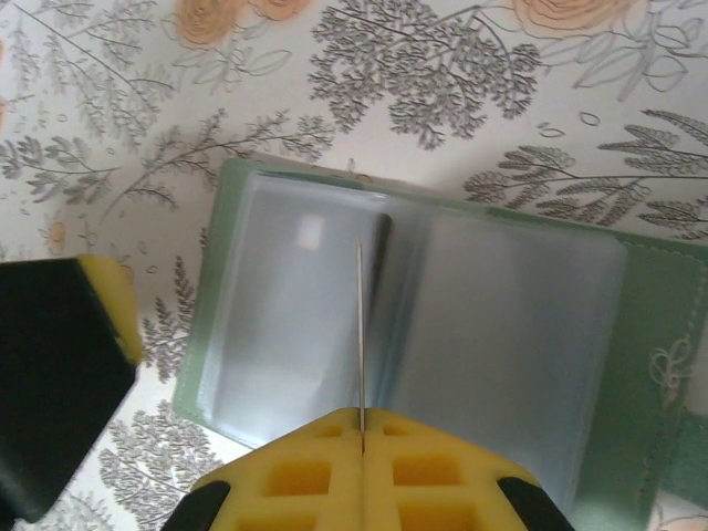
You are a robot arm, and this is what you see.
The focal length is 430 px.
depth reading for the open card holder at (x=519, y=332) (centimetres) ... 12.1
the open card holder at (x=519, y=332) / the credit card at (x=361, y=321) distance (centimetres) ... 4.8
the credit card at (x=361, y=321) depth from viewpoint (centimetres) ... 13.8
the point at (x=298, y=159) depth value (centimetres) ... 16.3
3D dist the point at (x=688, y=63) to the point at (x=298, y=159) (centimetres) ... 12.2
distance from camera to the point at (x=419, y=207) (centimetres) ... 13.7
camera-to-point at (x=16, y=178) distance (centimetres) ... 24.4
